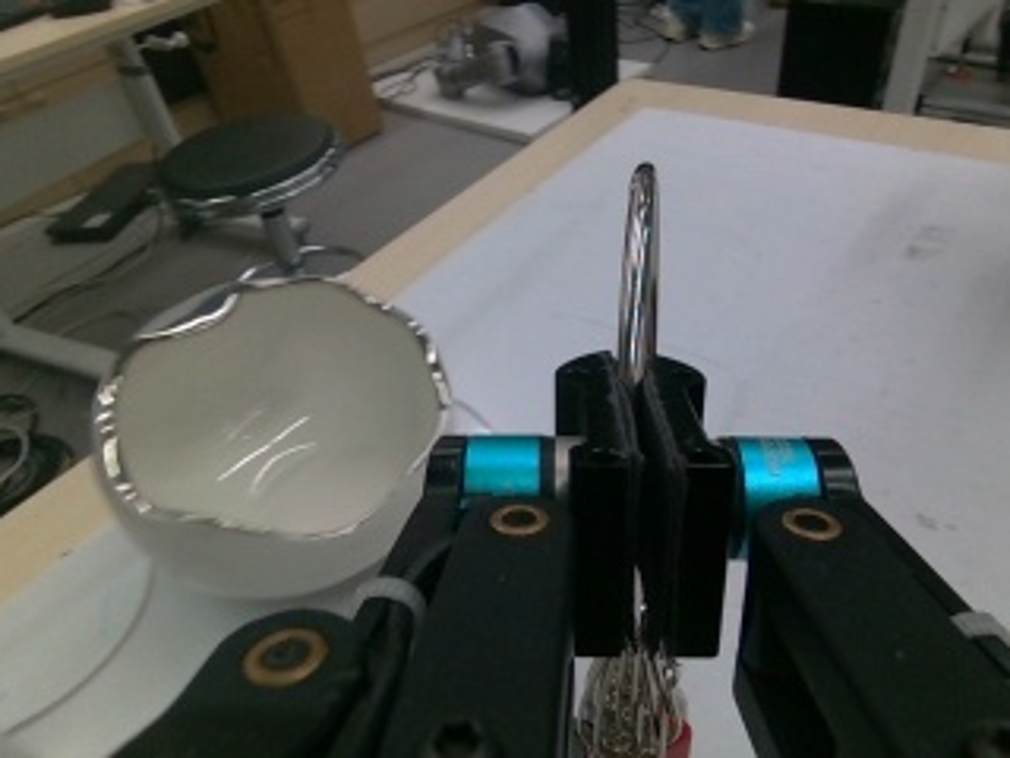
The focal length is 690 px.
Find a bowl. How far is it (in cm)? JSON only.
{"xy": [269, 415], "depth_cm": 31.5}
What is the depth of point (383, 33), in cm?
283.1
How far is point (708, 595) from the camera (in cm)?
8.3
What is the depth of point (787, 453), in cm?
8.4
